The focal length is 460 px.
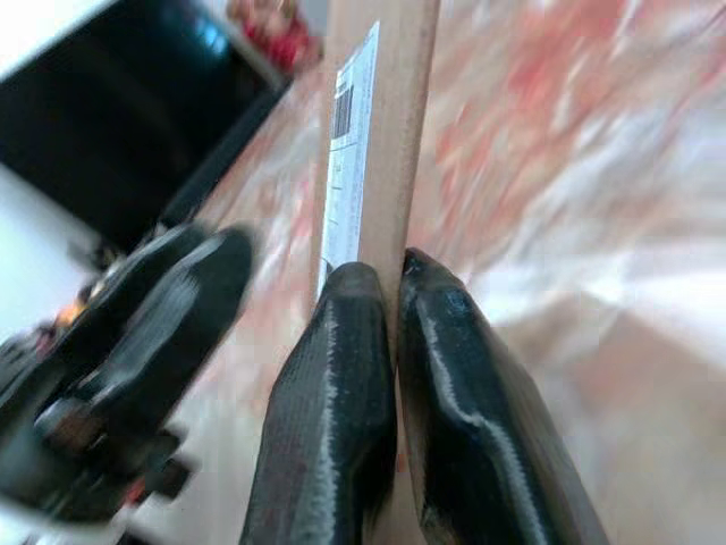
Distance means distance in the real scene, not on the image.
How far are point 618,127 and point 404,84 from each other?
22.1cm

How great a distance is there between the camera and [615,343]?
0.169m

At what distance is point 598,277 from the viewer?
0.639 ft

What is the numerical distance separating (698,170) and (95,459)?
0.796 ft

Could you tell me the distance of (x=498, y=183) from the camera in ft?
0.995

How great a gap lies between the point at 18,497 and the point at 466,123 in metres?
0.380

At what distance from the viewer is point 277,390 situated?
6.5 centimetres

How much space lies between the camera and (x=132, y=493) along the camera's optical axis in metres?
0.125

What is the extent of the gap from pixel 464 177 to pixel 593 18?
0.167 m

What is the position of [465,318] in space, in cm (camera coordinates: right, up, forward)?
(1.5, -0.8, 6.7)

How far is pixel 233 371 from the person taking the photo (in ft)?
1.378

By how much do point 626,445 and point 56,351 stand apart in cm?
18.2

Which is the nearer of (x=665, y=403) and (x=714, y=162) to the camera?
(x=665, y=403)

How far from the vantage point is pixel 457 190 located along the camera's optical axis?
0.336 metres

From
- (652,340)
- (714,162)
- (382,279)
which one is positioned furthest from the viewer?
(714,162)

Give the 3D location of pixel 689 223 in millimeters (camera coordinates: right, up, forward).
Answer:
(129, 17, 181)

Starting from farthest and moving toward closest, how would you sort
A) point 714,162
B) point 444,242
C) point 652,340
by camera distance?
1. point 444,242
2. point 714,162
3. point 652,340

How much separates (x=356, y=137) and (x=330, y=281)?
0.167 feet

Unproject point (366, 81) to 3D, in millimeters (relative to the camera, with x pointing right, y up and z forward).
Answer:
(1, 45, 112)

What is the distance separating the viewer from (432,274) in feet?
0.262

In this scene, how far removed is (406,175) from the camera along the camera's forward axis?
0.087 m

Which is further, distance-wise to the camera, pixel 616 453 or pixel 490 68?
pixel 490 68
